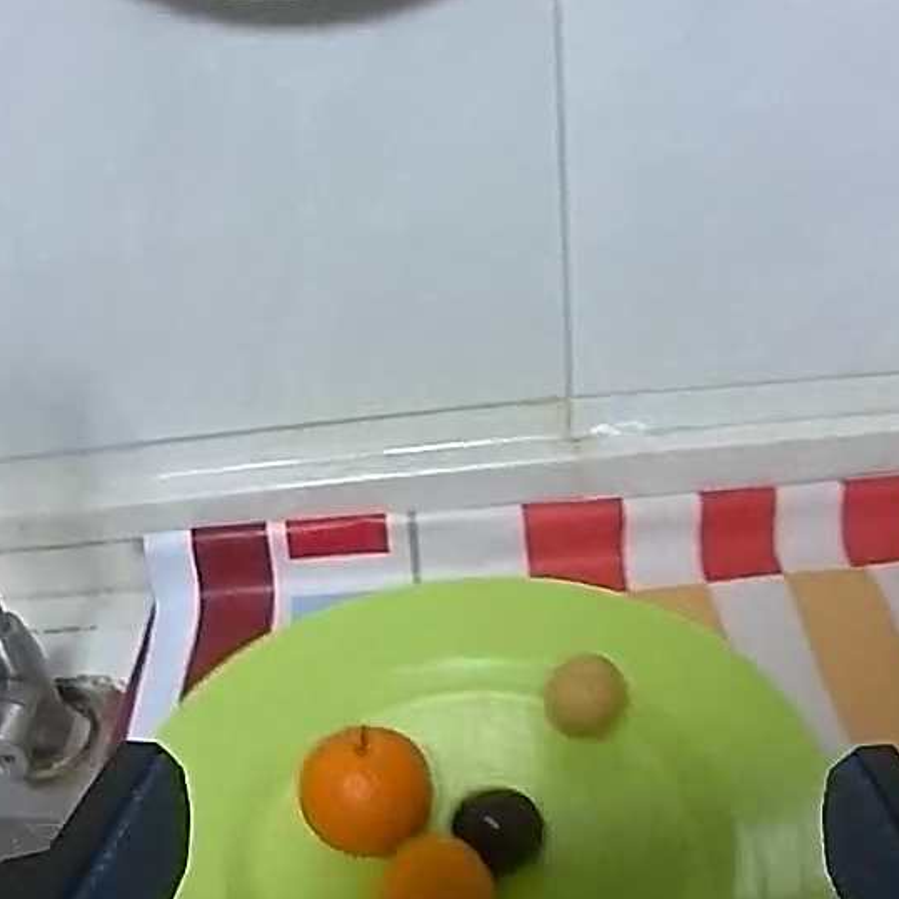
Find the depth of the dark round fruit at <502, 828>. [cm] 28.2 cm
Find the depth of the orange at <364, 789>. [cm] 28.3 cm
I'm wondering whether the orange at <364, 789> is less wide than 9 cm. Answer yes or no. yes
